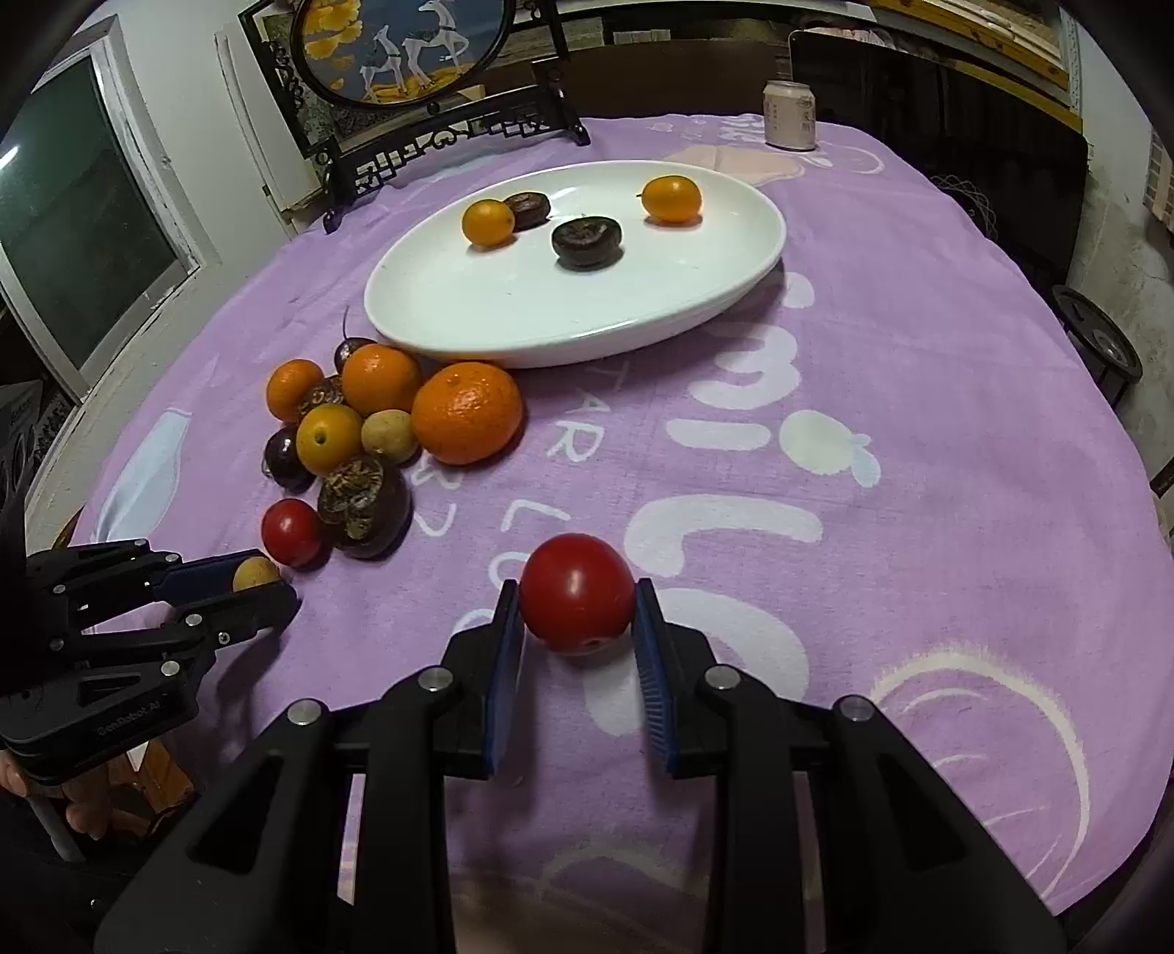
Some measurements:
Moving straight at a fixed speed, which of the orange fruit at x=467, y=412 or the red tomato at x=577, y=591 would take the camera more seconds to touch? Return JSON.
Answer:
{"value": "the orange fruit"}
In image coordinates where y increases downward, which object has the bigger y value: the orange fruit at x=467, y=412 or the red tomato at x=577, y=591? Return JSON.
Answer:
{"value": "the red tomato"}
